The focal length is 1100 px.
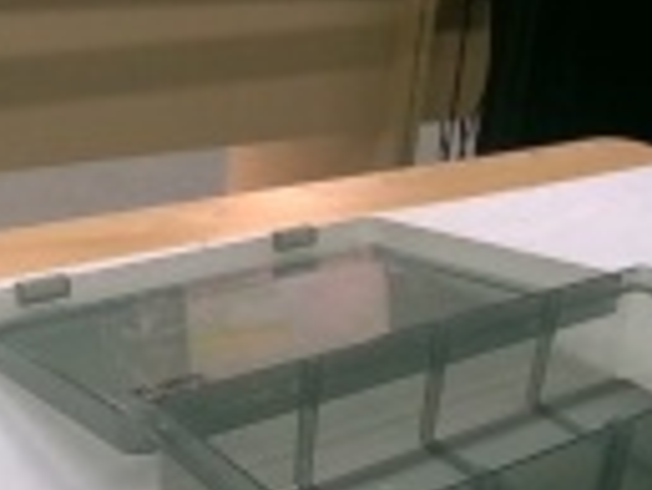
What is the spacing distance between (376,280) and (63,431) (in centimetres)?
16.9

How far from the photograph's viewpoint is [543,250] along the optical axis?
0.513m

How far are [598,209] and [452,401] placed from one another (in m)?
0.258

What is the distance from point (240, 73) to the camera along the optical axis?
169.7 cm

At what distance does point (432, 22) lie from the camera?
1.801 meters

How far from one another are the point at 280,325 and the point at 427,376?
0.299 feet

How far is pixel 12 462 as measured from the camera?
1.019 feet

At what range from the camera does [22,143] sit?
62.14 inches

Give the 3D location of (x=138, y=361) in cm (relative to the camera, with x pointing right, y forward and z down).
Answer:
(-6.5, 37.4, 4.0)

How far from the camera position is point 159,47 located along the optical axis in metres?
1.623

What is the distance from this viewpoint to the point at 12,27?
4.983 ft

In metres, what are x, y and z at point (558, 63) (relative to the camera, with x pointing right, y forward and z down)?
(0.238, 1.194, -0.186)

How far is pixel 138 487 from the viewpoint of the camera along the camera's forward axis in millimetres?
303

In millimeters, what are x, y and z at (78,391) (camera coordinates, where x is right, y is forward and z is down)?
(-74, 319, 43)

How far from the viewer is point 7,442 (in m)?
0.320
